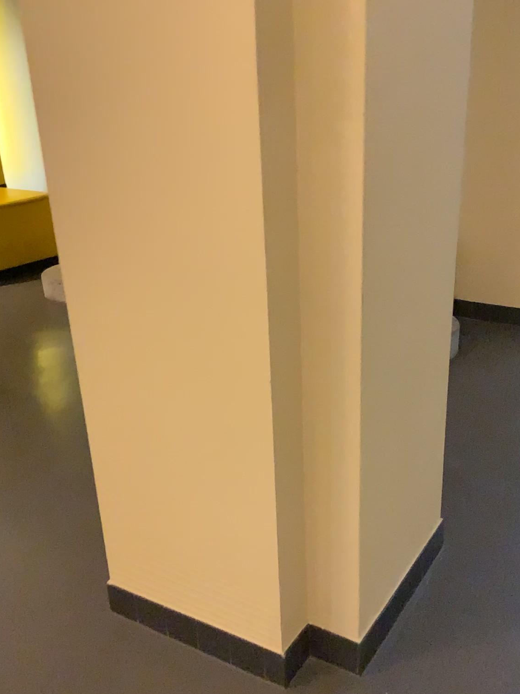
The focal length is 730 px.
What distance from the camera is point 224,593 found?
172cm

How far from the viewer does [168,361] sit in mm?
1568

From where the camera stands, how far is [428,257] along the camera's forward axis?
170cm

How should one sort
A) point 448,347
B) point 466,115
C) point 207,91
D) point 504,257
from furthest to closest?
1. point 504,257
2. point 466,115
3. point 448,347
4. point 207,91

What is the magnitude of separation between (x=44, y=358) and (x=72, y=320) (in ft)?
6.84

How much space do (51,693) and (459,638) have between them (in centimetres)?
100

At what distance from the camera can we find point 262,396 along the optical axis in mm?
1464

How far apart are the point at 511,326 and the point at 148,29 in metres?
2.95

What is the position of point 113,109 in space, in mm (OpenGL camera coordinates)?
(-276, 449, -1406)

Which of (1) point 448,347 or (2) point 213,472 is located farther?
(1) point 448,347

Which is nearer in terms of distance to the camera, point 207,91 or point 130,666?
point 207,91

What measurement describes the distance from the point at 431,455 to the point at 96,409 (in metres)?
0.88

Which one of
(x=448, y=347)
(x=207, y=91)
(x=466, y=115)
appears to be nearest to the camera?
(x=207, y=91)

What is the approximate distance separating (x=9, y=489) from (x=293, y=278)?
1.61m

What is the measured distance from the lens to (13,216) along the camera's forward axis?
4.93 m

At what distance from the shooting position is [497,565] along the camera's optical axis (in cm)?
208

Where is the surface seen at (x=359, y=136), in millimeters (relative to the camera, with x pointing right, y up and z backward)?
(177, 375, -1313)

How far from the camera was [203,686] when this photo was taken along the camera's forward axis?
1733 millimetres

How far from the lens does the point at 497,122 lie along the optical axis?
11.4 ft

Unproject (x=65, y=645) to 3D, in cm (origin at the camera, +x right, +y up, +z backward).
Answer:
(-50, -76, -188)

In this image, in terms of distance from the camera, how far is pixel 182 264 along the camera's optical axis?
1.45 metres

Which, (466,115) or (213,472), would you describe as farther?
(466,115)

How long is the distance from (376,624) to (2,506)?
1.34 meters
